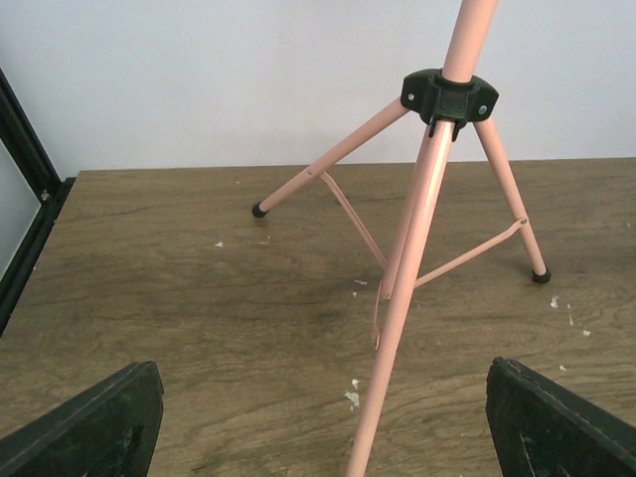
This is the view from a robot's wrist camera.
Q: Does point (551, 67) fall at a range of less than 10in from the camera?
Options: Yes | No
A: No
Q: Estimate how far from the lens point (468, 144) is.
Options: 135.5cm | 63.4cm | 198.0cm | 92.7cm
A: 63.4cm
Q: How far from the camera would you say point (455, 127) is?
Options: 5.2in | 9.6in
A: 9.6in
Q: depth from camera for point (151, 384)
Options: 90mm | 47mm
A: 90mm
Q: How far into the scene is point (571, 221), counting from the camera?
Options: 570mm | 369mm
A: 570mm
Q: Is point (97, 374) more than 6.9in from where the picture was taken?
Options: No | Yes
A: Yes
